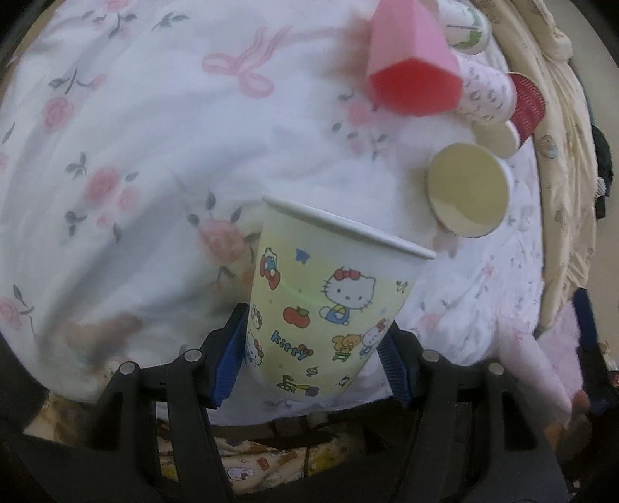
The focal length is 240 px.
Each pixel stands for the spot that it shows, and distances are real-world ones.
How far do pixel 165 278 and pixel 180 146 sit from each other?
6.4cm

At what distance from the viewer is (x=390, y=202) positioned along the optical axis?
158mm

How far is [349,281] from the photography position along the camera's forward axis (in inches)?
2.61

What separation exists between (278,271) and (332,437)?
35.7cm

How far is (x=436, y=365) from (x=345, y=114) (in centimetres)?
14.5

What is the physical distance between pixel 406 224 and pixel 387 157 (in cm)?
5.1

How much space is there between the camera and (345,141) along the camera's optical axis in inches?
5.43

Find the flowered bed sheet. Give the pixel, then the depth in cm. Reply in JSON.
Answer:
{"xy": [135, 162], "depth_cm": 8.4}

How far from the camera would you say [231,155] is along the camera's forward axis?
10.8 cm

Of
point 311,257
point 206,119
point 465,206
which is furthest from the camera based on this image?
point 465,206

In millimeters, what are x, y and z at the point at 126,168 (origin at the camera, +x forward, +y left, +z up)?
(81, 86, 37)

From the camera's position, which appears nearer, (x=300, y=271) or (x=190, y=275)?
(x=300, y=271)

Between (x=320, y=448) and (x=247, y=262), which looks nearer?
(x=247, y=262)

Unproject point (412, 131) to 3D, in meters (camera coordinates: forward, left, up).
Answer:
(0.160, -0.080, 0.092)

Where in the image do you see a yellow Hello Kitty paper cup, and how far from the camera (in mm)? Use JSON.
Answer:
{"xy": [329, 305], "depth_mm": 69}

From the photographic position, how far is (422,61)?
8.9 cm

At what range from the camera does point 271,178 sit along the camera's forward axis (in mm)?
120

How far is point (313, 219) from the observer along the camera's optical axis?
0.210ft

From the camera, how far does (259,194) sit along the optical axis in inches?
4.66
